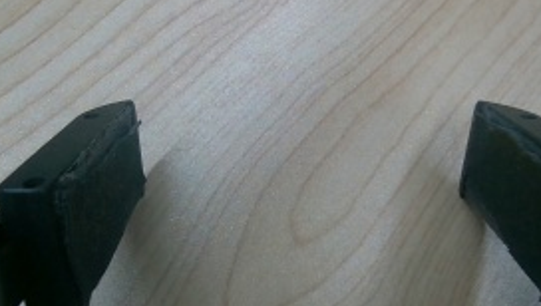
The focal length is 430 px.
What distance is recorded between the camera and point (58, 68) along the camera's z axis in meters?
0.115

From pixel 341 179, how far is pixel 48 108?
0.255ft

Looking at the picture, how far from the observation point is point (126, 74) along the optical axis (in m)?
0.119

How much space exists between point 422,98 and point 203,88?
59 mm

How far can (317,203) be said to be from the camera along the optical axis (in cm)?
10.9

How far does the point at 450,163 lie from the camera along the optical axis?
0.366 feet

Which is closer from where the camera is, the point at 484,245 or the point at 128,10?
the point at 484,245

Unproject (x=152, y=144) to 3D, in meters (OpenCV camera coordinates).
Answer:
(-0.029, -0.002, 0.106)

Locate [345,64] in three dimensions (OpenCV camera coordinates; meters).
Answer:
(0.021, -0.025, 0.122)

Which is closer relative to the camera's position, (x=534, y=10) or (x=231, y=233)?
(x=231, y=233)

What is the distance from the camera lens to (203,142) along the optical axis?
0.354 feet

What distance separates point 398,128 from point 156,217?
0.218ft

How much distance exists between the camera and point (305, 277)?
0.104 metres

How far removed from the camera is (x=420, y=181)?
4.30 inches

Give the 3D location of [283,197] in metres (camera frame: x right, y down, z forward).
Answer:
(0.003, 0.011, 0.110)

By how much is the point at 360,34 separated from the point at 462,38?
0.029 meters

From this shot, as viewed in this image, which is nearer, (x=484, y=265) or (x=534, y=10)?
(x=484, y=265)

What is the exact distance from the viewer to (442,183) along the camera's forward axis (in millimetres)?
106

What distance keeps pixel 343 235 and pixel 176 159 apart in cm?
4.5

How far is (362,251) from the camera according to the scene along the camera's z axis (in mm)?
106

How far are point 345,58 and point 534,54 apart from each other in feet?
0.183
